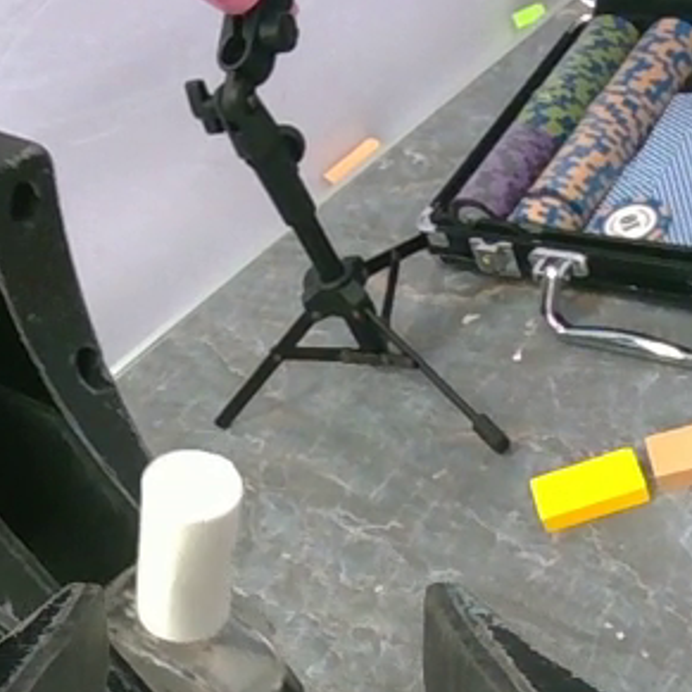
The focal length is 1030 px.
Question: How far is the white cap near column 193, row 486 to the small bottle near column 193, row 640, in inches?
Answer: Around 1.2 inches

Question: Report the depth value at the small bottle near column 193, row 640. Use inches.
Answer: Around 6.9 inches

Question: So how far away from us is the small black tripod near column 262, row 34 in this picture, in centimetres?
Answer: Around 46.6 centimetres

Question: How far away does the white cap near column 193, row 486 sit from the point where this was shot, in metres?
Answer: Around 0.159 metres

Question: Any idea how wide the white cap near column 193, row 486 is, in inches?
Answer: Around 0.6 inches

